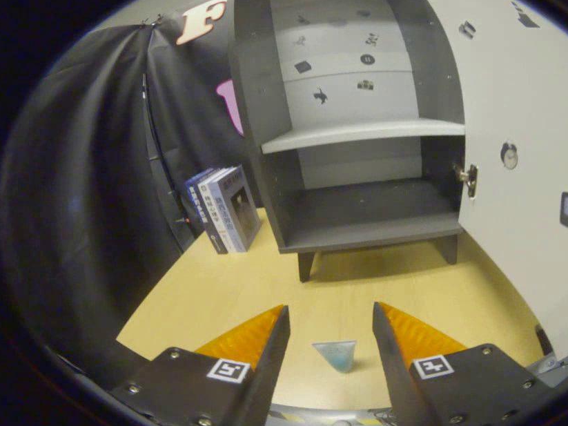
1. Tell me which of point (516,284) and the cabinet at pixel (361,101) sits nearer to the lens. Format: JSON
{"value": "point (516,284)"}
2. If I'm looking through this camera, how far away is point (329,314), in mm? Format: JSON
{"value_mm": 360}
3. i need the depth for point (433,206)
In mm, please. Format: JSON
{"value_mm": 388}
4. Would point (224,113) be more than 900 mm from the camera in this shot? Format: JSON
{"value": false}
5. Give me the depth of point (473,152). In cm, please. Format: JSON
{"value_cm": 23.6}
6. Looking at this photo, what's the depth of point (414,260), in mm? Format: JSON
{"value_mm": 410}
